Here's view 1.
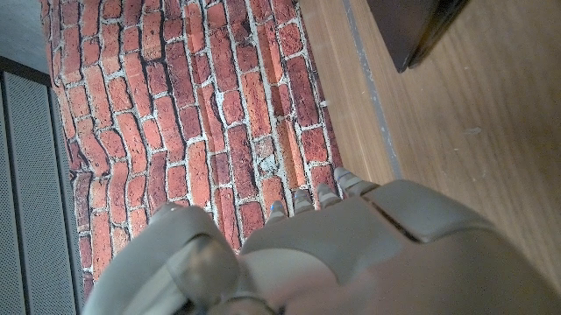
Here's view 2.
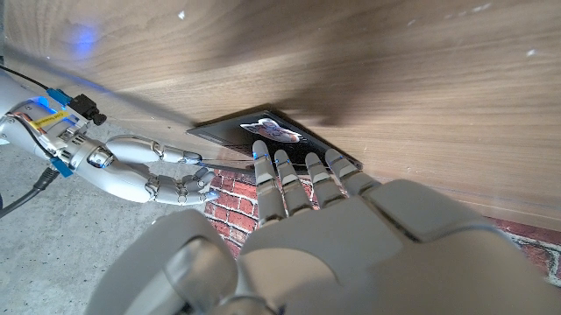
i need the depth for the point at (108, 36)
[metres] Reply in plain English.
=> 0.16 meters or so.
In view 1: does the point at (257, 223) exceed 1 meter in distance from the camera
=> Nope
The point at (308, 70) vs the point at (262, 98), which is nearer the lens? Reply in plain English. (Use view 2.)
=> Closer: the point at (308, 70)
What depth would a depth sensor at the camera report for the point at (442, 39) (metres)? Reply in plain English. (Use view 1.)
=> The depth is 0.13 meters.
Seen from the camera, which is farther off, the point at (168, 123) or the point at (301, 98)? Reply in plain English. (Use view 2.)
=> The point at (168, 123) is deeper.
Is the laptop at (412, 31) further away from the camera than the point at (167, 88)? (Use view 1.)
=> Nope
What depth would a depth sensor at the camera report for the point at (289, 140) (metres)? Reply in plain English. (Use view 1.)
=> Roughly 0.54 meters from the viewpoint.
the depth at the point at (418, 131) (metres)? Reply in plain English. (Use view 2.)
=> The camera is 0.17 meters from the point at (418, 131).
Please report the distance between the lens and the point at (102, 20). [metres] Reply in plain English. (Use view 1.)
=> The depth is 0.65 meters.
